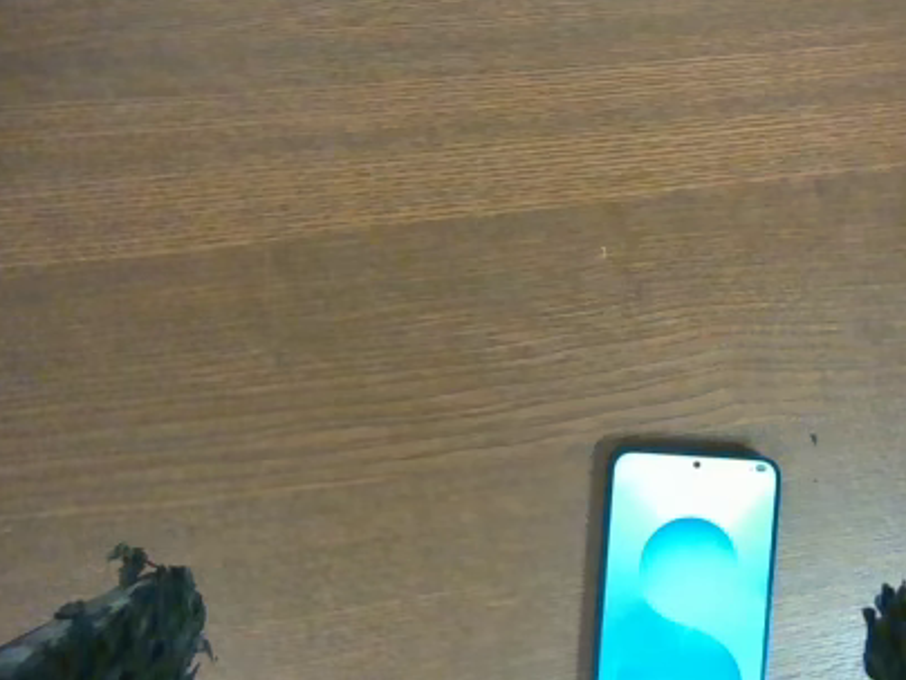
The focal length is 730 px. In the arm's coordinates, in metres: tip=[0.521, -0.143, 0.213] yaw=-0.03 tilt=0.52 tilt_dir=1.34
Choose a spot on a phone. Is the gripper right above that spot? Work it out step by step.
Phone: at (691, 506)
Going straight down, the gripper lands at: (487, 465)
Gap right in the image ≈ 0.090 m
Gap up in the image ≈ -0.016 m
Image right, in the arm's axes = (cos(yaw), sin(yaw)) = (cos(-0.03), sin(-0.03)) = (1.000, -0.030)
Image up, in the arm's axes = (-sin(yaw), cos(yaw)) = (0.030, 1.000)
Move = gap right × image right + gap up × image up = 0.090 × (1.000, -0.030) + (-0.016) × (0.030, 1.000) = (0.090, -0.019) m
New position = tip + move = (0.521, -0.143) + (0.090, -0.019) = (0.611, -0.162) m
Distance to move = √(0.090² + (-0.019)²) = 0.092 m
Lined up (within 0.02 m)? 0.092 ≥ 0.02, so no
